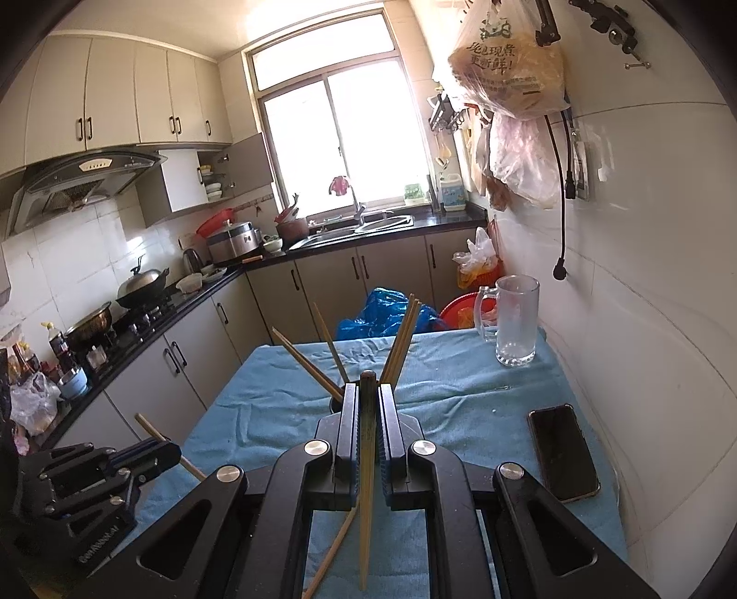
Question: How much distance separates the camera from the spot at x=143, y=405 in meters?
Answer: 0.8

Question: The black smartphone at pixel x=564, y=451 is how far from the spot at x=380, y=208 in meters?
Answer: 1.9

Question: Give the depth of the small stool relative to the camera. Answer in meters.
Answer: not visible

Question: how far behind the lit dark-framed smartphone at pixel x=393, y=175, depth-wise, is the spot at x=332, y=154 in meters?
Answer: not found

Question: I want to know how far the spot at x=166, y=498 is from the camera. Answer in meters.
Answer: 0.3

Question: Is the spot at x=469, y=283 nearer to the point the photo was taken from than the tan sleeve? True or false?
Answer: can't see any tan sleeve

